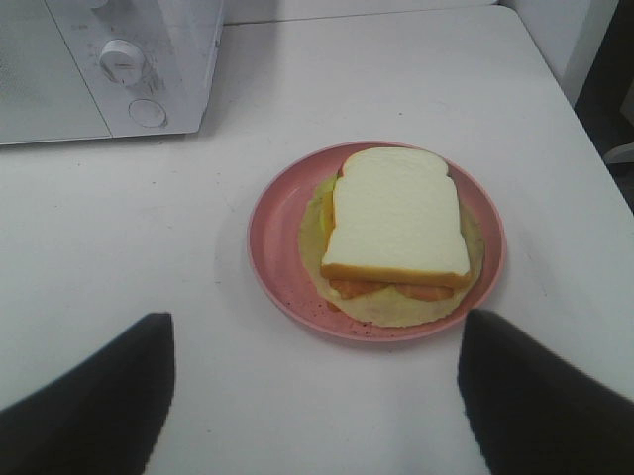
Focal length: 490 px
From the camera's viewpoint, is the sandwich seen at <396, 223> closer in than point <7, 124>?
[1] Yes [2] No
[1]
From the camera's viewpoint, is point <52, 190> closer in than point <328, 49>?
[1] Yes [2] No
[1]
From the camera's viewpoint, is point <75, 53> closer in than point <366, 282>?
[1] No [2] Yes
[1]
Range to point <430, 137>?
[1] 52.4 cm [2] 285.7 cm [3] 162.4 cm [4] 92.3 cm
[1]
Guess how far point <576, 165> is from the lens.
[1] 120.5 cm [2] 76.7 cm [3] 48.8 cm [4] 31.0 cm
[3]
